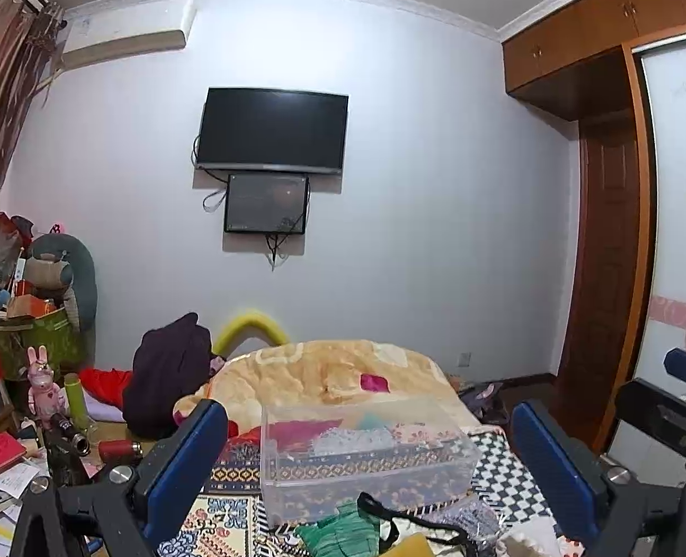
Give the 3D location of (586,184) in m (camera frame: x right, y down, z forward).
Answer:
(1.726, -0.722, 1.933)

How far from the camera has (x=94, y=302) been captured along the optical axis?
4.620ft

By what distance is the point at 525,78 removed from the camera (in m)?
1.661

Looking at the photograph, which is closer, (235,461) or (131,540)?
(131,540)

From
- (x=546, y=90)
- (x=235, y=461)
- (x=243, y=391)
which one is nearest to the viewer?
(x=235, y=461)

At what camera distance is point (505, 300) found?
80.31 inches

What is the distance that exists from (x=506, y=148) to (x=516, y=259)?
73.7cm

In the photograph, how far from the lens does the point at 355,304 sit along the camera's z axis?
5.992ft

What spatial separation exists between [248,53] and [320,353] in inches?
63.91

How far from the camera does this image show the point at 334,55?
1627 millimetres

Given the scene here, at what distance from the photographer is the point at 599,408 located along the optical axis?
1.676 m

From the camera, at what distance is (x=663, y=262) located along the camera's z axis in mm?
925

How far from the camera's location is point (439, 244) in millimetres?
1888

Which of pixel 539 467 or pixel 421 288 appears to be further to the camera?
pixel 421 288

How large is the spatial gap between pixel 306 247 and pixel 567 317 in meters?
1.923

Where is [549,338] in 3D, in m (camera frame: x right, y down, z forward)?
(1.531, 0.425, 2.185)

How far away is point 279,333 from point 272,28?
1.725 metres

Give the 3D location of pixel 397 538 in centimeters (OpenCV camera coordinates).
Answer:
(4.9, 25.7, 26.3)

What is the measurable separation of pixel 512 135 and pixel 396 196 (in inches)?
38.35

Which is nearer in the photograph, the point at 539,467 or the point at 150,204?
the point at 539,467

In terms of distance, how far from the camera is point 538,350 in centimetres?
217.1

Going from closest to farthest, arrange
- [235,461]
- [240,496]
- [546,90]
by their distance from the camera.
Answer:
[240,496], [235,461], [546,90]

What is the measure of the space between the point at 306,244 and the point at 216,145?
69.1 centimetres
